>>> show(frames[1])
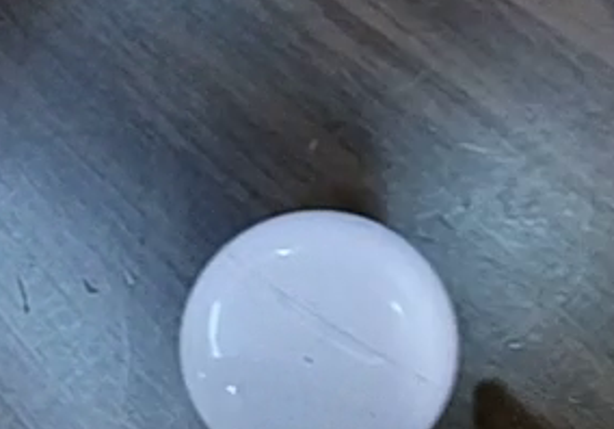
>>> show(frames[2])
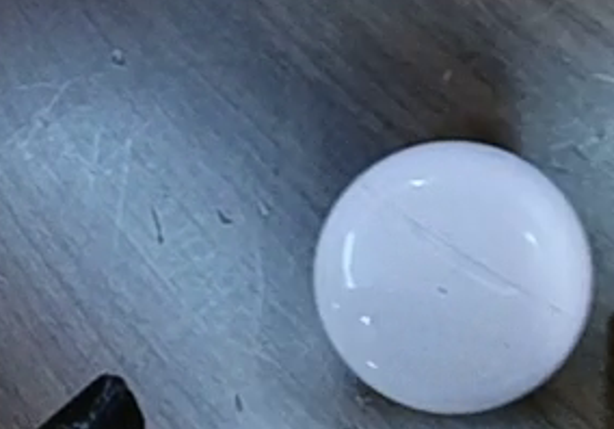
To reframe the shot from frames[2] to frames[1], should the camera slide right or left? right
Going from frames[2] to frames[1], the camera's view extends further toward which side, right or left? right
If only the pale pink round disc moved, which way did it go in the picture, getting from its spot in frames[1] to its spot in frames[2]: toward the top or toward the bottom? toward the top
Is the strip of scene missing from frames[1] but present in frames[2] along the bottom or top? bottom
